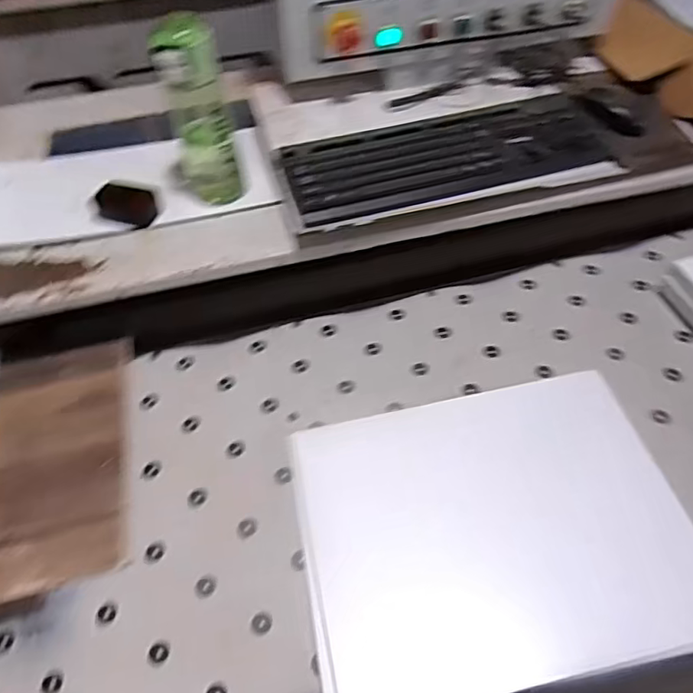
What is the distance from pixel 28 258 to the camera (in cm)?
72.4

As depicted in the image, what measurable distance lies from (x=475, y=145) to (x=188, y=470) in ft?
1.822

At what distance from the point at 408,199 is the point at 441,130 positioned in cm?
12.1

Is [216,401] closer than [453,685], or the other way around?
[453,685]

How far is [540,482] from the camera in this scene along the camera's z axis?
62.6 cm

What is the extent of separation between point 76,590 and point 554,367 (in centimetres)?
60.5

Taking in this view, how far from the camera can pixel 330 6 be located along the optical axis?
724 mm

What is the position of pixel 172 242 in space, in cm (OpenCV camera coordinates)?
(-22.5, -13.4, 73.2)

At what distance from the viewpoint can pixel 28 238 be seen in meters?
0.747

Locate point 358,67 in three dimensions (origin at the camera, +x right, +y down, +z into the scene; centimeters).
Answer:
(1.6, -38.6, 78.5)

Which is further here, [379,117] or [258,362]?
[379,117]

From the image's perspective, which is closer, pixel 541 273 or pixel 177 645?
pixel 177 645

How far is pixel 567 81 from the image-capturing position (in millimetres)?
862

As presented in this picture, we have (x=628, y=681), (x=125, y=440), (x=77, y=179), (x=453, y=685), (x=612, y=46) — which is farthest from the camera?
(x=628, y=681)

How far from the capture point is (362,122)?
0.824m

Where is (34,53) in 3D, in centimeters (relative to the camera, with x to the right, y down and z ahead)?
(-66.7, -62.6, 121.1)

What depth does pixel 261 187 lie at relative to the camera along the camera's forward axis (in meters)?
0.794

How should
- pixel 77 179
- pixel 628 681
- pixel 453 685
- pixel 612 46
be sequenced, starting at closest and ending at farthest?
pixel 453 685 < pixel 77 179 < pixel 612 46 < pixel 628 681

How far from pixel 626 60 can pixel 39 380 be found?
94.5 centimetres

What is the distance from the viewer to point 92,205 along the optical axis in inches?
29.66

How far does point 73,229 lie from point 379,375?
0.449 meters

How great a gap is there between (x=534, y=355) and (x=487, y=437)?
153mm

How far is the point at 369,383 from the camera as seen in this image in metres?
0.727
